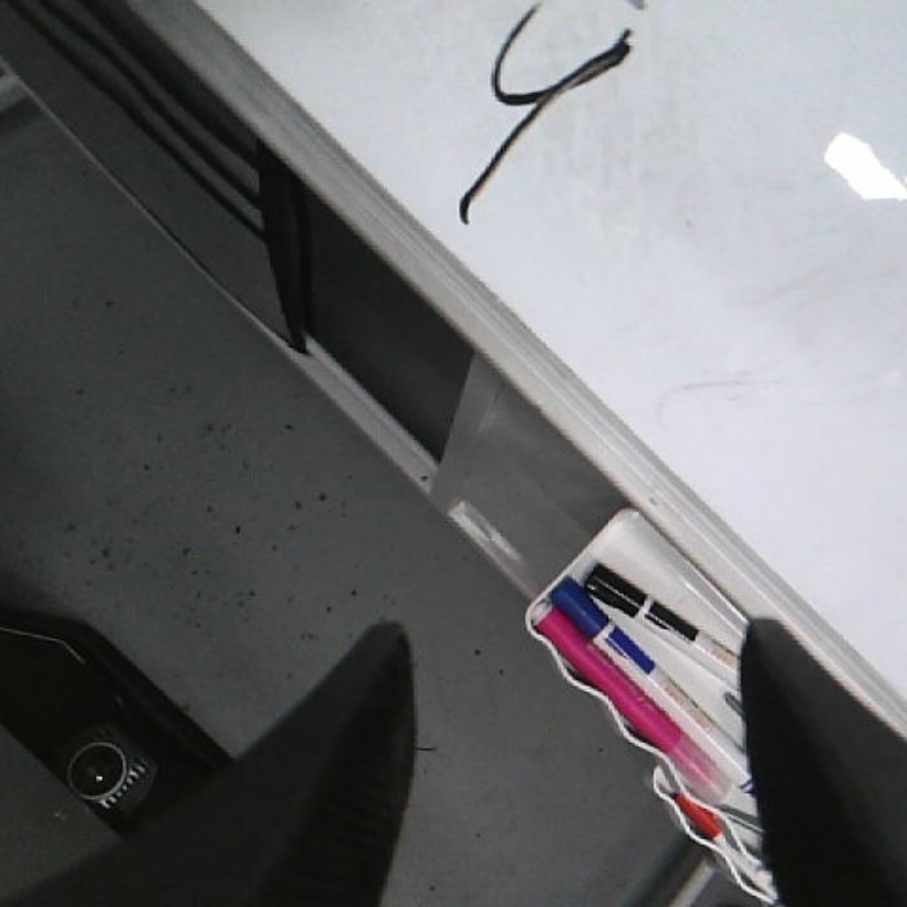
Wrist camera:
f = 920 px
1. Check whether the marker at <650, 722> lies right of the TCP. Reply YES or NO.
YES
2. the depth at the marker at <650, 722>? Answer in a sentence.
The estimated depth of the marker at <650, 722> from the camera is 464 millimeters.
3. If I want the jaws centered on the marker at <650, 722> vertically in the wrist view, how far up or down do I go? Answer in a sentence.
To line the gripper up with the marker at <650, 722> in its own frame, it must move 227 millimeters down.
